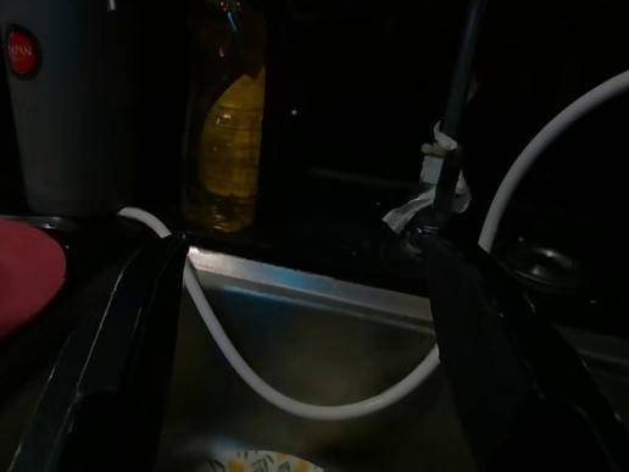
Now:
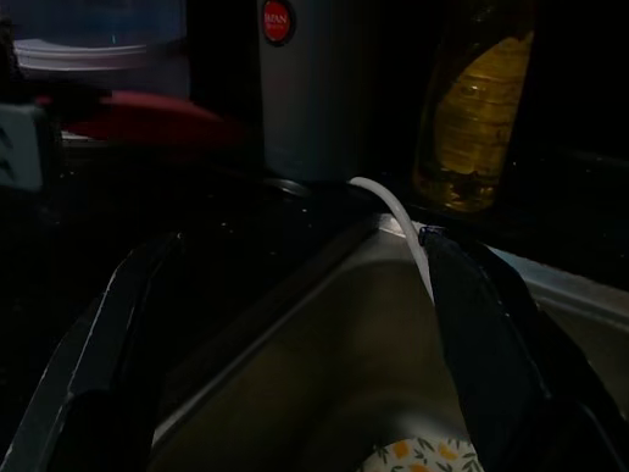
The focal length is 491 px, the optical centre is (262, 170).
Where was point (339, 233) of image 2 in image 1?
[107, 267]
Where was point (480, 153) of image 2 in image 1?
[237, 175]
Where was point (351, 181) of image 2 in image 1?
[120, 212]
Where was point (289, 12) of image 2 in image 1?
[34, 45]
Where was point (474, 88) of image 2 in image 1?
[226, 117]
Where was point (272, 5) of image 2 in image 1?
[15, 36]
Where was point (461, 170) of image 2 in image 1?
[222, 192]
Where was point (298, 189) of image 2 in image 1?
[64, 225]
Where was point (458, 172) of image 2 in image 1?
[220, 195]
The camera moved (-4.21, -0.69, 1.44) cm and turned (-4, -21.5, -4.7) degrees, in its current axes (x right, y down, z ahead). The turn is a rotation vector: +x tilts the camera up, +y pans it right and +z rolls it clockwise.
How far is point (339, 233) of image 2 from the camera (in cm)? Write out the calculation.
Match in image 1: (107, 267)
Lens distortion: small
With the camera's turn undone = (107, 267) rotated by (4, 21.5, 4.7) degrees = (291, 223)
Parallax in x = 291 - 339 = -48 px
Pixels from centre = 291 - 262 = 29 px
Depth = (focal length * move right - pixels from centre * move ahead) / parallax = (491 * (-4.21) - 29 * 1.44) / (-48) = (-2067.11 - 41.76) / (-48) = -2108.87 / (-48) = 43.9 cm
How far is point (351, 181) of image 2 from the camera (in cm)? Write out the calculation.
Match in image 1: (120, 212)
Lens distortion: small
With the camera's turn undone = (120, 212) rotated by (4, 21.5, 4.7) degrees = (307, 173)
Parallax in x = 307 - 351 = -44 px
Pixels from centre = 307 - 262 = 45 px
Depth = (focal length * move right - pixels from centre * move ahead) / parallax = (491 * (-4.21) - 45 * 1.44) / (-44) = (-2067.11 - 64.8) / (-44) = -2131.91 / (-44) = 48.5 cm
